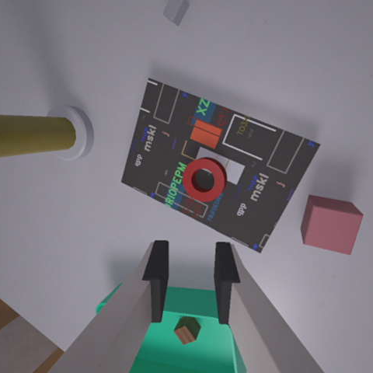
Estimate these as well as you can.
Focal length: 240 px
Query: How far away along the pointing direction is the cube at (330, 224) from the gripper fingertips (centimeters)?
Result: about 12.1 cm
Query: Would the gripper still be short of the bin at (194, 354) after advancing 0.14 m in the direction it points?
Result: yes
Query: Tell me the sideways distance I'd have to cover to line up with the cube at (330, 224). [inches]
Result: right by 5.9 in
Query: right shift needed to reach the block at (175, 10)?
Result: no
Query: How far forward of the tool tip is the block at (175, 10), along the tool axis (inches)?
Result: about 8.9 in
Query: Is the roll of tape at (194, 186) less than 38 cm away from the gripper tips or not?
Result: yes
